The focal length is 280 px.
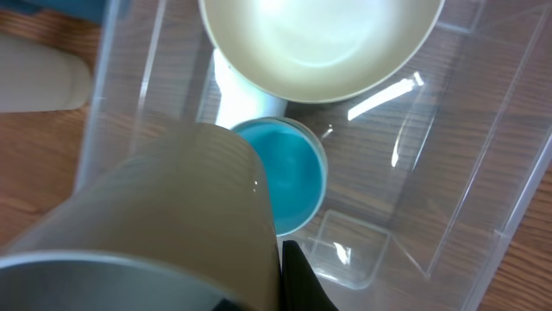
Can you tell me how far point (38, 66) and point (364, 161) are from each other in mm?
346

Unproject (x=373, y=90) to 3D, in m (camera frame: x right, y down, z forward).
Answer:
(0.101, -0.064, 0.280)

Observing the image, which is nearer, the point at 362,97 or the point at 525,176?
the point at 525,176

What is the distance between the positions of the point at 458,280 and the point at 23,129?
0.508 meters

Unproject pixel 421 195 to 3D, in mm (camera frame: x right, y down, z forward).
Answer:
(151, 42, 284)

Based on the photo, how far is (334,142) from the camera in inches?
11.58

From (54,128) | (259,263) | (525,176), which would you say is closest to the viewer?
(259,263)

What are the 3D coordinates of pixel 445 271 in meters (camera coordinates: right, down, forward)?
(0.114, 0.078, 0.183)

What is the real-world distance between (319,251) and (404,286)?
3.81 inches

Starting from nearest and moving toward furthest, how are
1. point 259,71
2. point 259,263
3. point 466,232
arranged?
point 259,263, point 466,232, point 259,71

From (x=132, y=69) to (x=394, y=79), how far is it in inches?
9.27

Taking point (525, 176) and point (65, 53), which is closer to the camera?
point (525, 176)

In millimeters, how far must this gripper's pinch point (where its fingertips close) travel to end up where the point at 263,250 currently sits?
24

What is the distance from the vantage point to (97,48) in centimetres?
33.9

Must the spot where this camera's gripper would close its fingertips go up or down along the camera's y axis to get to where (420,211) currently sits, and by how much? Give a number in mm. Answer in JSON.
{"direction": "down", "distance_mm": 24}

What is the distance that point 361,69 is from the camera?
23.1 cm

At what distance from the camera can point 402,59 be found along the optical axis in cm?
19.1

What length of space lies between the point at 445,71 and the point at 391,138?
3.14 inches

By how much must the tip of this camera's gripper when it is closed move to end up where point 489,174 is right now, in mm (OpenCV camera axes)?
(134, -23, 77)

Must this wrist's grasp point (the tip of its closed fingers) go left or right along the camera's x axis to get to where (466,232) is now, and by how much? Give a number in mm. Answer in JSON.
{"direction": "right", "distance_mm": 122}

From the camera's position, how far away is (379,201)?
0.960ft

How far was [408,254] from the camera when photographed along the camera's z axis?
295 mm

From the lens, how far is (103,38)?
0.186 m

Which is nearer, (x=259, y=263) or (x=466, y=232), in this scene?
(x=259, y=263)

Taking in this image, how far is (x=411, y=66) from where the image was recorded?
27.0 cm

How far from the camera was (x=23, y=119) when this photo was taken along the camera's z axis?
1.224 ft

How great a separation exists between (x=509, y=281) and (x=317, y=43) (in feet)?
0.989
